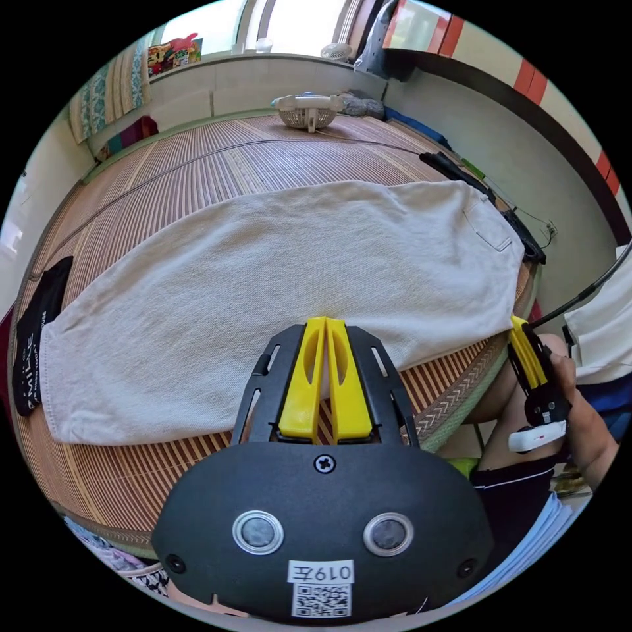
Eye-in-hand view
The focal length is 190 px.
What's the distance from my viewpoint to the spot at pixel (199, 439)? Answer: about 130 millimeters
Looking at this photo, is the spot at pixel (448, 207) farther from the camera than the spot at pixel (392, 168)? Answer: no
Assess if the spot at pixel (326, 171) is at a larger distance from the camera than the spot at pixel (419, 401). Answer: yes
distance from camera to the spot at pixel (177, 429)? Answer: about 119 millimeters
is the spot at pixel (203, 415) closer than 70 millimeters to the camera Answer: no
